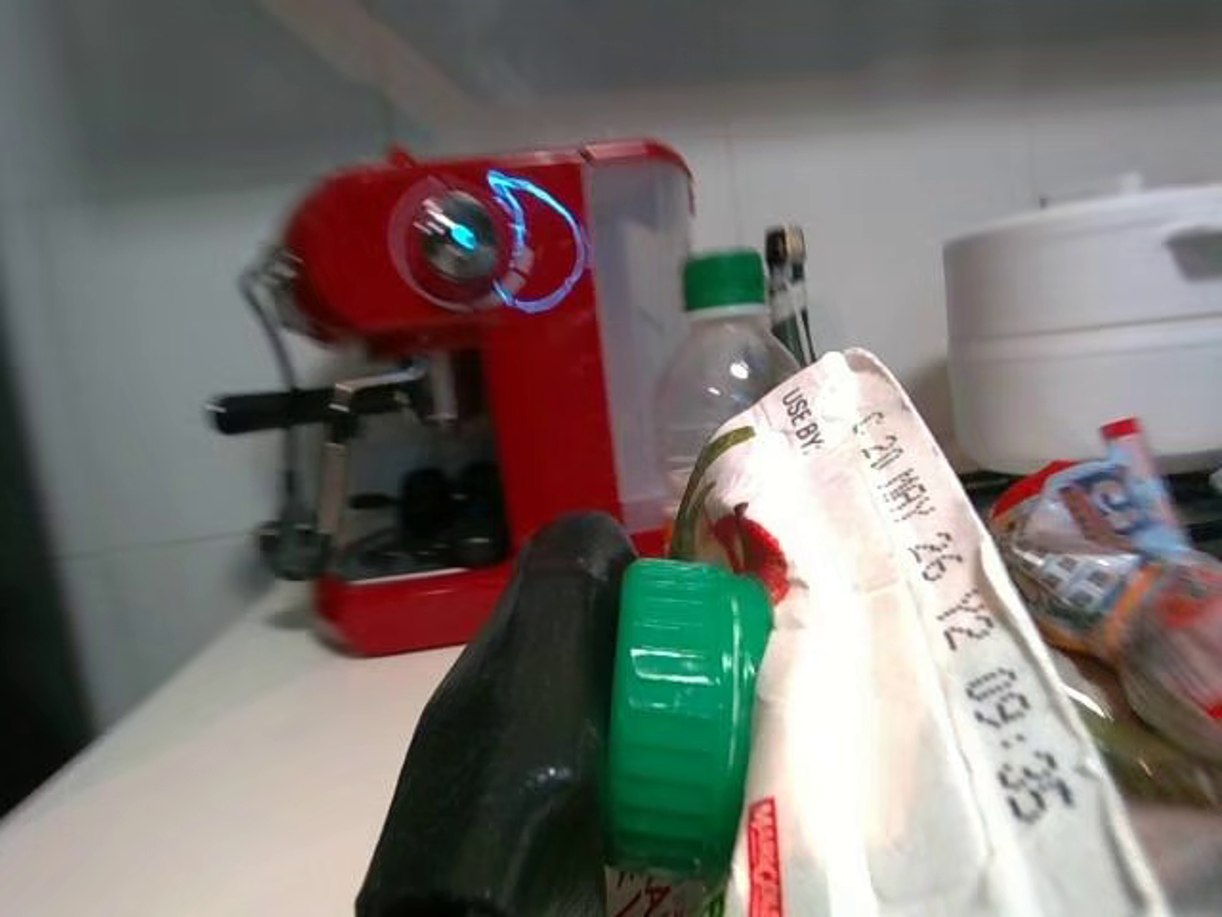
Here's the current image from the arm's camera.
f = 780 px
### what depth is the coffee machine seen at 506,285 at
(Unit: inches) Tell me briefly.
Looks like 16.3 in.

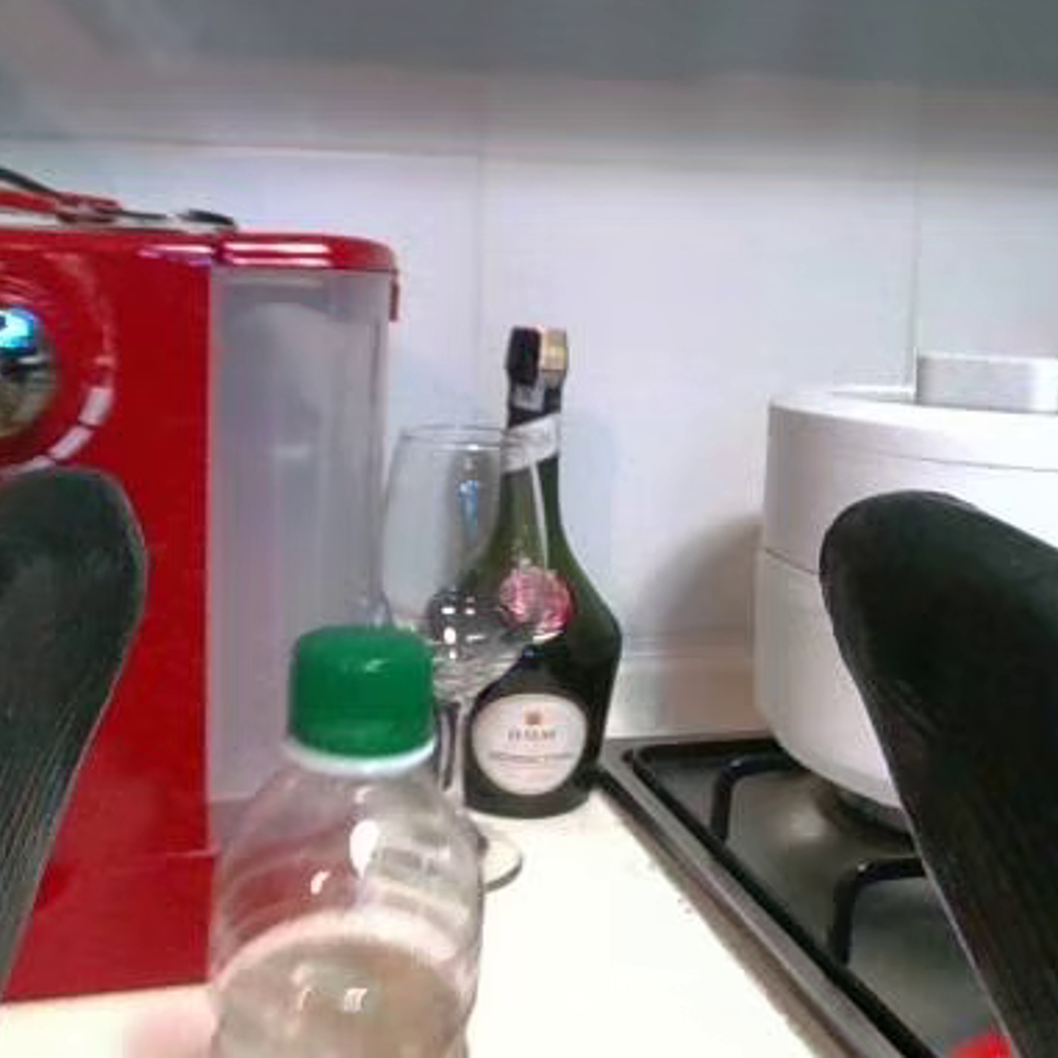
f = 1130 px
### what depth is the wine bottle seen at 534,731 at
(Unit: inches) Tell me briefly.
Looks like 21.0 in.

